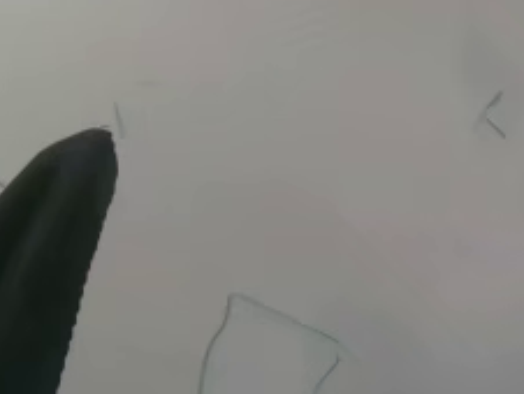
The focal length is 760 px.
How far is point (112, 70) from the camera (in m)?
0.289
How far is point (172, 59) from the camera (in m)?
0.291
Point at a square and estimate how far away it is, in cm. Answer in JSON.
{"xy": [270, 358], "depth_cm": 30.3}
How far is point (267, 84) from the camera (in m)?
0.295
